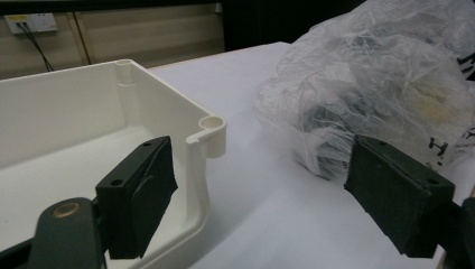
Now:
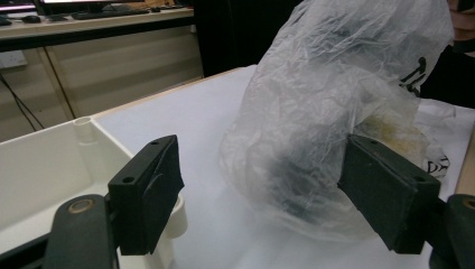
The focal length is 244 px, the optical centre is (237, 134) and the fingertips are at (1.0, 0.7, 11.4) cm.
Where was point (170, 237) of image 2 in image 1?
[211, 156]
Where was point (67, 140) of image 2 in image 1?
[106, 79]
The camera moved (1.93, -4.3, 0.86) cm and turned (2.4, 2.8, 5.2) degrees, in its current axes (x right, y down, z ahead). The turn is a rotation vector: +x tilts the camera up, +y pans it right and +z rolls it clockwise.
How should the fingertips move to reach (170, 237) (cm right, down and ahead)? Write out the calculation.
Same point in image 1: (211, 156)
Lens distortion: small
With the camera's turn undone = (211, 156) rotated by (-2.4, -2.8, -5.2) degrees = (201, 169)
Parallax in y = 169 − 237 = -68 px
Pixels from centre = 169 − 134 = 35 px
Depth = (focal length × move down − pixels from centre × move ahead) ÷ parallax = (244 × (-4.3) − 35 × 0.86) ÷ (-68) = (-1049.2 − 30.1) ÷ (-68) = -1079.3 ÷ (-68) = 15.9 cm
Right of the camera = (x − centre x) × depth ÷ focal length = (170 − 237) × 15.9 ÷ 244 = -4.4 cm
Down from the camera = (y − centre y) × depth ÷ focal length = (237 − 134) × 15.9 ÷ 244 = 6.7 cm
Offset = (right, down, depth) − fingertips = (-4.4, 6.7, 15.9) − (1.0, 0.7, 11.4) = (-5.4, 6.0, 4.5) cm
Would the fingertips close on that exact spot? no
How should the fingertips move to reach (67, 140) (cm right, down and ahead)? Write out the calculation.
Same point in image 1: (106, 79)
Lens distortion: small
With the camera's turn undone = (106, 79) rotated by (-2.4, -2.8, -5.2) degrees = (87, 101)
Parallax in y = 101 − 140 = -39 px
Pixels from centre = 101 − 134 = -33 px
Depth = (focal length × move down − pixels from centre × move ahead) ÷ parallax = (244 × (-4.3) − (-33) × 0.86) ÷ (-39) = (-1049.2 − (-28.38)) ÷ (-39) = -1020.82 ÷ (-39) = 26.2 cm
Right of the camera ≈ -18.4 cm
Down from the camera ≈ 0.6 cm
Offset = (right, down, depth) − fingertips = (-18.4, 0.6, 26.2) − (1.0, 0.7, 11.4) = (-19.4, -0.1, 14.8) cm
Would the fingertips close on that exact spot? no
